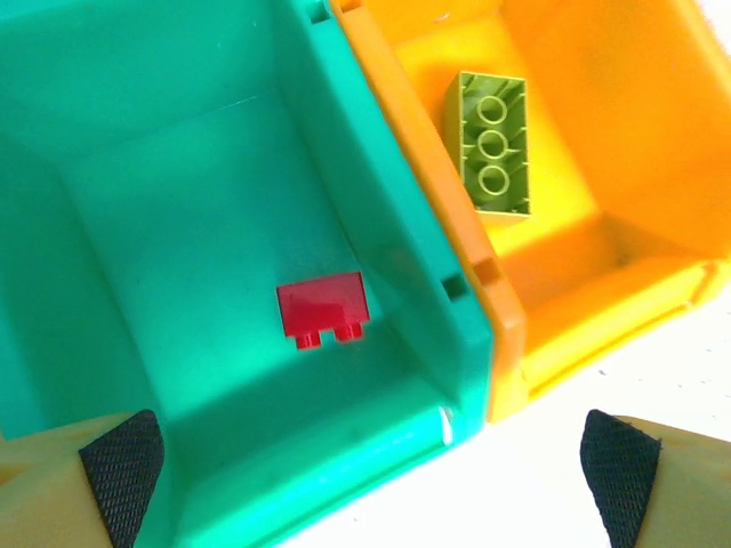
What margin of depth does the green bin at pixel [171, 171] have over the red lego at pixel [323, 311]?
3.0 centimeters
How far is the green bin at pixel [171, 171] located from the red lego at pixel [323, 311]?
9.5 centimeters
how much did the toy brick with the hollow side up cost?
can't tell from the photo
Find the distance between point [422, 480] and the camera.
19.3 centimeters
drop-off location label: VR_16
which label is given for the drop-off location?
VR_16
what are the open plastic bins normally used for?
storing and sorting small items
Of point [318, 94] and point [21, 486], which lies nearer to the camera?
point [21, 486]
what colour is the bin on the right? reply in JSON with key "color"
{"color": "orange"}
